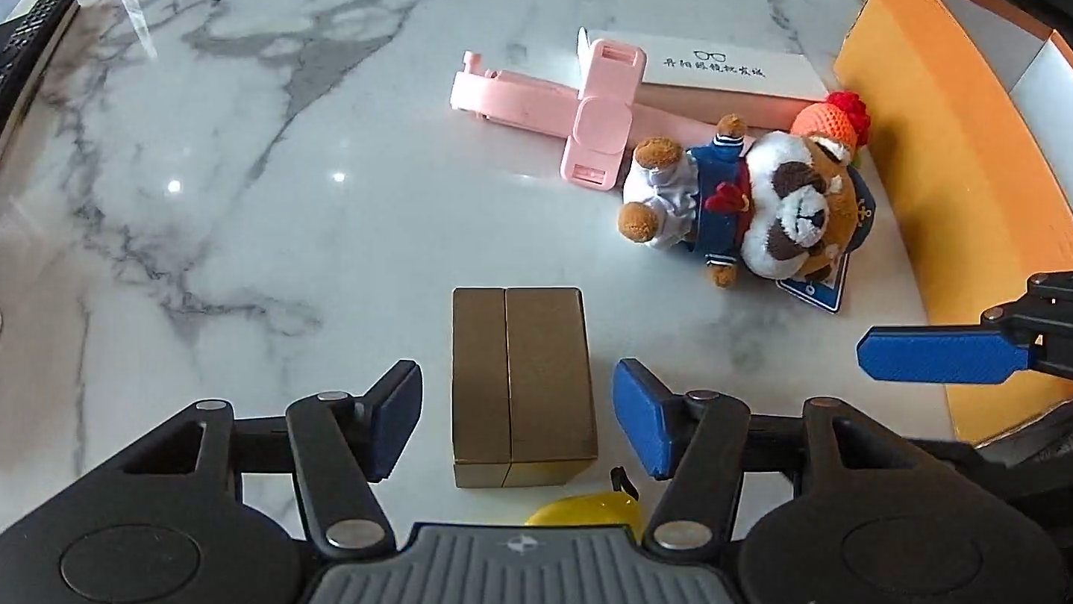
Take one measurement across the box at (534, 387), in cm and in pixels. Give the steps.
Real size ≈ 4.4 cm
Endpoints: (452, 387), (591, 387)
Size in the image = 591 − 452 = 139 px
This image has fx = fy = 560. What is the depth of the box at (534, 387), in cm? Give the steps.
Depth = focal length × real size ÷ size in the image = 560 × 4.4 ÷ 139 = 17.7 cm
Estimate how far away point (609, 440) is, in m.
0.225
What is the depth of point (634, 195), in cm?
25.0
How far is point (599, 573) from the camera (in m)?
0.054
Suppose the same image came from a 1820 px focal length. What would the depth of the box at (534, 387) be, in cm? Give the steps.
Depth = focal length × real size ÷ size in the image = 1820 × 4.4 ÷ 139 = 57.6 cm
